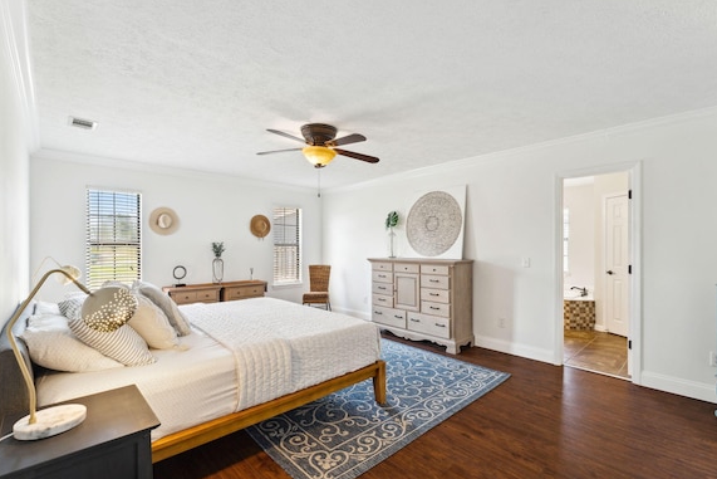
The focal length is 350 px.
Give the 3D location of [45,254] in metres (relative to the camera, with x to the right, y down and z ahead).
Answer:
(-3.80, 0.19, 4.45)

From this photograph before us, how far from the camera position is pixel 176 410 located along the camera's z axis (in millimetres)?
1977

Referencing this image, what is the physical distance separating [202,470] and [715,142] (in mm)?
4751

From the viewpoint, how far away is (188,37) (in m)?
2.05

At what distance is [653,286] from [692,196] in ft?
2.89

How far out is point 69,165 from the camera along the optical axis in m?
4.58

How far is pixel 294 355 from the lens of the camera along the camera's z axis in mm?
2536

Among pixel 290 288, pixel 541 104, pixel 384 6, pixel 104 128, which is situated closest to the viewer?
pixel 384 6

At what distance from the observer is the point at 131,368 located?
201 cm

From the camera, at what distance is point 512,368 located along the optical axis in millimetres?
3831

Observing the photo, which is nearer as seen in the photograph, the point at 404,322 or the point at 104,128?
the point at 104,128

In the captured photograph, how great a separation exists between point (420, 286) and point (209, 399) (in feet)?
10.6

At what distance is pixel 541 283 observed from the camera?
405cm

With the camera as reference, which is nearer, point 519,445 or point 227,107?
point 519,445

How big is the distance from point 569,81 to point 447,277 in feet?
8.47

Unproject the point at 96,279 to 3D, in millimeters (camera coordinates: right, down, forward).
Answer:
(-3470, 537, 4813)

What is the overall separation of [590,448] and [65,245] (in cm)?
586

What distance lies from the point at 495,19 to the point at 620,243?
491 centimetres

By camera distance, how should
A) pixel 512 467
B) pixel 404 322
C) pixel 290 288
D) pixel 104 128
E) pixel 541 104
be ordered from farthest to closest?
pixel 290 288 → pixel 404 322 → pixel 104 128 → pixel 541 104 → pixel 512 467

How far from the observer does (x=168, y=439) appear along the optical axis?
1.94 m

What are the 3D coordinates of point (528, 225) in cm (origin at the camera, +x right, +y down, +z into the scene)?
(207, -17, 419)

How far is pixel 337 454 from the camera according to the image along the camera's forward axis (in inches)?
91.4
